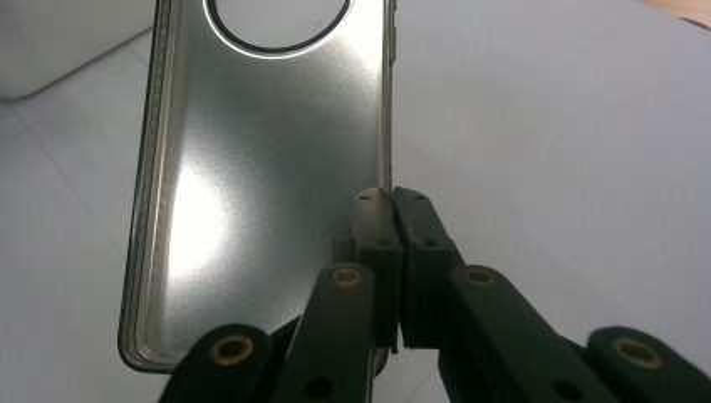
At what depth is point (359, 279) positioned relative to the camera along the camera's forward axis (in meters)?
0.06

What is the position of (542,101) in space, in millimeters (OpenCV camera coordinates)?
(129, -68, 249)

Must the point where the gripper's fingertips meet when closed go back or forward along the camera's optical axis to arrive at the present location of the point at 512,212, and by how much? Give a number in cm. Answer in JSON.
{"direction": "forward", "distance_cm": 10.1}

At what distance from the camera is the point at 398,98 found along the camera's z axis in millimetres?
255

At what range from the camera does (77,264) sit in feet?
0.69

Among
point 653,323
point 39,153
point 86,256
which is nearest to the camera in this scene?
point 653,323

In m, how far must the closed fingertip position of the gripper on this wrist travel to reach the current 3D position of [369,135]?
0.03

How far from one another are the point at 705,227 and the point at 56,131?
16.41 inches

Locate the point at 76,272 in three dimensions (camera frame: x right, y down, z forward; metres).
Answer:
(-0.161, 0.042, 0.209)

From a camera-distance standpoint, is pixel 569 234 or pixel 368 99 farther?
pixel 569 234

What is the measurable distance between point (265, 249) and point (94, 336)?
0.16 m

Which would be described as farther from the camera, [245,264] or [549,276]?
[549,276]

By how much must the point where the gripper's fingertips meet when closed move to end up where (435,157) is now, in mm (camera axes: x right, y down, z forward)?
(42, -35, 120)

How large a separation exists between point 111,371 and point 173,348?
0.423 ft

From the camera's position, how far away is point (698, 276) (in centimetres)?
19.1

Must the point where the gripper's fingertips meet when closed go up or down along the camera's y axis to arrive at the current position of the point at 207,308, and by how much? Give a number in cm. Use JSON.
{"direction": "down", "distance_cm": 2.2}

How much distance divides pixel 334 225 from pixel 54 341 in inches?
7.56

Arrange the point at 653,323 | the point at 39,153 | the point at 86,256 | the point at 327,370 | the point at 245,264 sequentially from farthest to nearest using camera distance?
the point at 39,153 → the point at 86,256 → the point at 653,323 → the point at 245,264 → the point at 327,370

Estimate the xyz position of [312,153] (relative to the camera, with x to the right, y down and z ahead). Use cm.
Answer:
(-1.2, -1.3, 10.3)

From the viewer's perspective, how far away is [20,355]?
0.624 ft

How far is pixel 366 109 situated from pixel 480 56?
0.20m

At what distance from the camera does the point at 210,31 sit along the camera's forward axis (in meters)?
0.11

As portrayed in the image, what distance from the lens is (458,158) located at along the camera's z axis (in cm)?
23.1

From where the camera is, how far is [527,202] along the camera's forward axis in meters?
0.21

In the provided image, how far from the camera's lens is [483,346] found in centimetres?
5.6

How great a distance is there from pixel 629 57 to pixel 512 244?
180mm

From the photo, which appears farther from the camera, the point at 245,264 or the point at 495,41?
the point at 495,41
